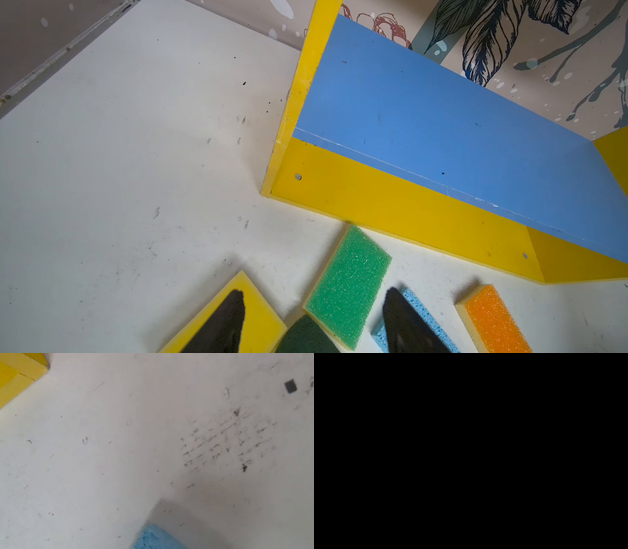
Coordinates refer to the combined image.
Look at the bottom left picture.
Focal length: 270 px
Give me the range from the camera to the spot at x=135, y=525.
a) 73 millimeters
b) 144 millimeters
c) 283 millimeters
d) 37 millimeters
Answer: b)
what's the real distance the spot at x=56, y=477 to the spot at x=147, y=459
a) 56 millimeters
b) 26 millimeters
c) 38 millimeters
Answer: a)
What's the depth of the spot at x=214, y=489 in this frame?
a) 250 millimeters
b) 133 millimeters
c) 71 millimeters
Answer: b)
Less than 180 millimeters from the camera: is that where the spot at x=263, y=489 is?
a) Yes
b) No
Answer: a)
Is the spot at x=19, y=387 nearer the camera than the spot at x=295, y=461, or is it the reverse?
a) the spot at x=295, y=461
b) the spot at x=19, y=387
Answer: a)
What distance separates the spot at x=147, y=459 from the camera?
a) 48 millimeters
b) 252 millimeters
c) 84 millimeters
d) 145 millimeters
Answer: d)
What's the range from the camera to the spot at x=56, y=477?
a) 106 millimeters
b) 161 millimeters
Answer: b)
